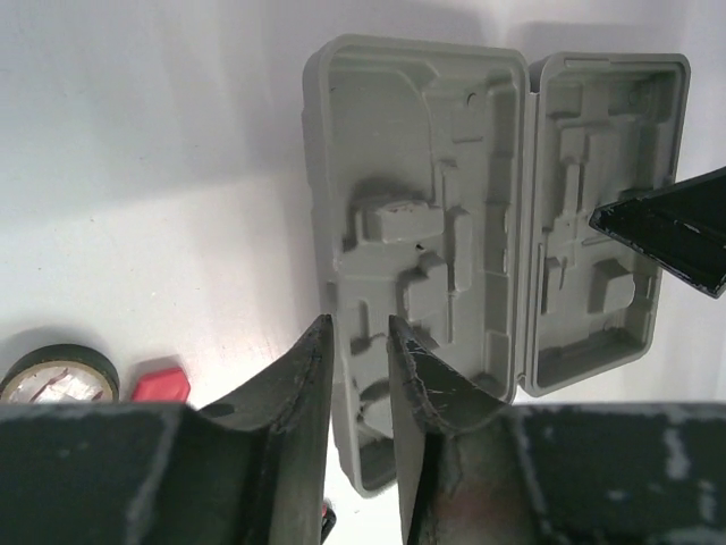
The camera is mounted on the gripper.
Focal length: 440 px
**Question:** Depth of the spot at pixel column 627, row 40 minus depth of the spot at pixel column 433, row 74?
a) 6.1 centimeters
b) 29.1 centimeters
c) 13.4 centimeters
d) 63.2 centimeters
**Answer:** a

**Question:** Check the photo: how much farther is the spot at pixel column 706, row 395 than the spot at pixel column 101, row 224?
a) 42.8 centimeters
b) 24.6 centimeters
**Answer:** b

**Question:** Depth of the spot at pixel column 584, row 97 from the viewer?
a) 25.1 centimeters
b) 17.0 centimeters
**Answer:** a

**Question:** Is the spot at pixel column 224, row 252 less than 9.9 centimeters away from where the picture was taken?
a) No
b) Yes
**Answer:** a

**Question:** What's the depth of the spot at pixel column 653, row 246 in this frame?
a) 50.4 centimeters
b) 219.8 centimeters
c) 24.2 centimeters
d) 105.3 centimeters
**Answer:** c

